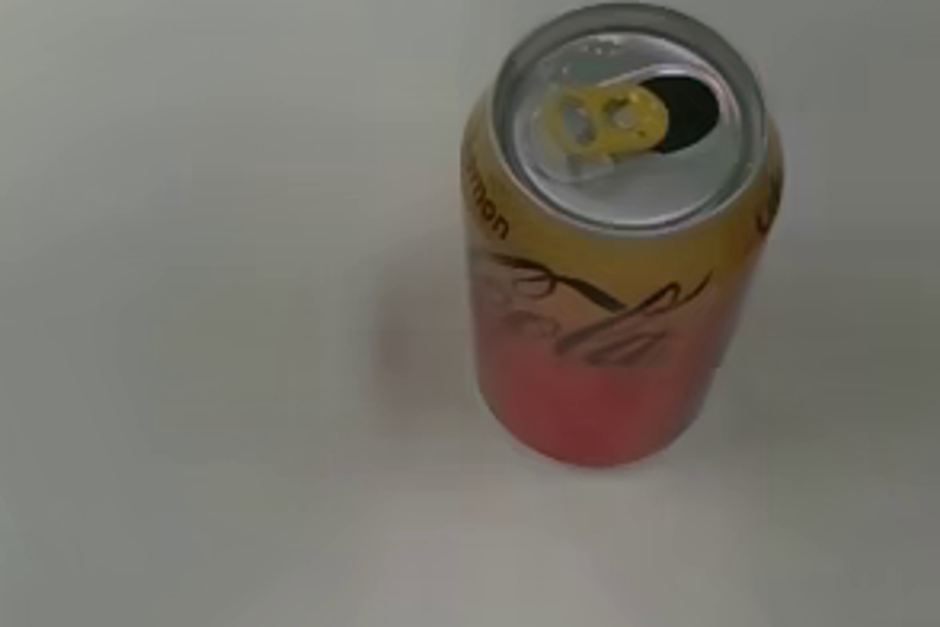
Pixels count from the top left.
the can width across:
64 mm
